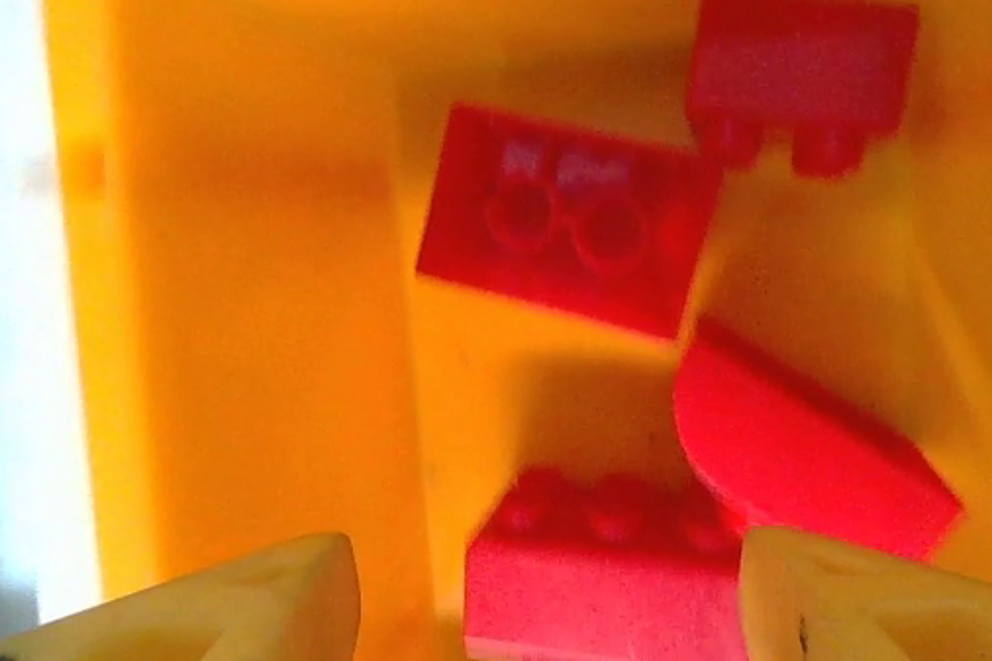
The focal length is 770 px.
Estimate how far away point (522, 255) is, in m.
0.134
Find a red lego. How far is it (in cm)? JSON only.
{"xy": [575, 220], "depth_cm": 12.9}
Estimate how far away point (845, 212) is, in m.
0.143
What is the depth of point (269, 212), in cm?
11.9
